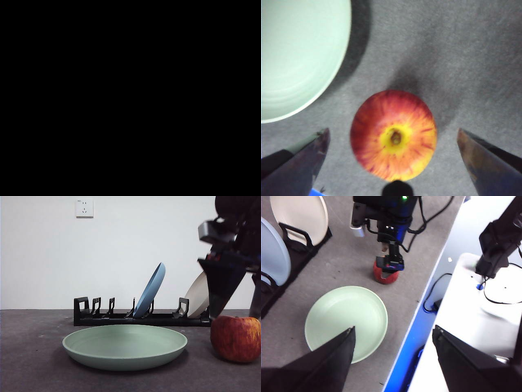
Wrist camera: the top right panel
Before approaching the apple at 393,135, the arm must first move 1 millimeter left and 3 millimeters down.
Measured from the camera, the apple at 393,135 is 135 millimeters away.
